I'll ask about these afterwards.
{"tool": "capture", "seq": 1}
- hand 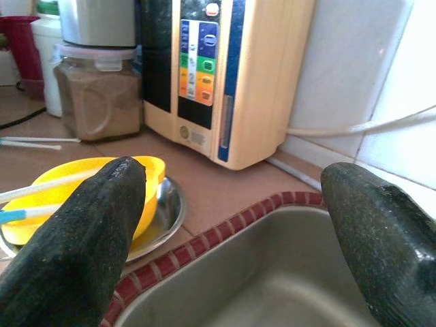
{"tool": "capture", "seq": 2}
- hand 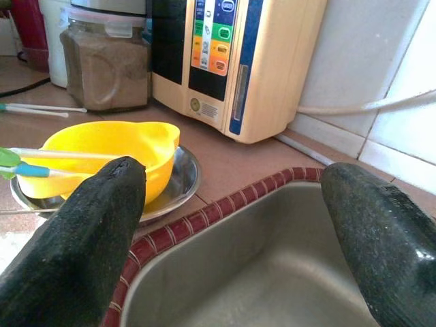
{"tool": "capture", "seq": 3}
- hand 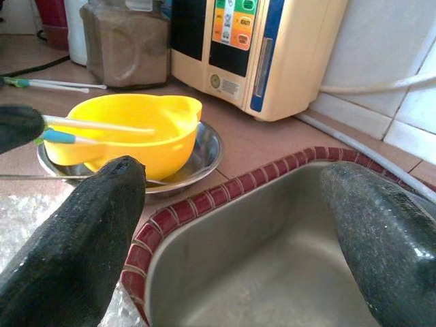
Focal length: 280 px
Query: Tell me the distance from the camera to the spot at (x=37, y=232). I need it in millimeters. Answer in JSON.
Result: {"value_mm": 61}
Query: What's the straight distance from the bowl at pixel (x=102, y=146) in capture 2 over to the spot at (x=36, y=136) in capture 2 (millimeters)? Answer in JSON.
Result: {"value_mm": 139}
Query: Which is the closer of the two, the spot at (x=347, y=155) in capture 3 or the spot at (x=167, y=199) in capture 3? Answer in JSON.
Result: {"value": "spot at (x=167, y=199) in capture 3"}
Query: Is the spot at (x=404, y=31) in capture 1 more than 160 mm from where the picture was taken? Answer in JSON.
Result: {"value": true}
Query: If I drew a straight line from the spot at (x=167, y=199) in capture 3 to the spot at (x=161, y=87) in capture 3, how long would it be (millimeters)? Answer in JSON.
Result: {"value_mm": 278}
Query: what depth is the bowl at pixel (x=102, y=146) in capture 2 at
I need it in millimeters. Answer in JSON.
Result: {"value_mm": 277}
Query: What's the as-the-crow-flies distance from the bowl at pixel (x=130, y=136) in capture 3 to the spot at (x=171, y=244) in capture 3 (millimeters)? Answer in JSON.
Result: {"value_mm": 112}
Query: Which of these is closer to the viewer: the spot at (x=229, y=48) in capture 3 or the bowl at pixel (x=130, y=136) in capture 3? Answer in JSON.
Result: {"value": "bowl at pixel (x=130, y=136) in capture 3"}
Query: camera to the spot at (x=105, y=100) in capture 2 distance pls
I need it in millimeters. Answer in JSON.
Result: {"value_mm": 421}
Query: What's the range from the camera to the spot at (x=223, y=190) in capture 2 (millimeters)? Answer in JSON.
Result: {"value_mm": 304}
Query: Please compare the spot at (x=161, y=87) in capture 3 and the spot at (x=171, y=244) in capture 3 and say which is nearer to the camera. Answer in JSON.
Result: {"value": "spot at (x=171, y=244) in capture 3"}
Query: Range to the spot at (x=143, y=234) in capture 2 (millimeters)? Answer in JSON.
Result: {"value_mm": 233}
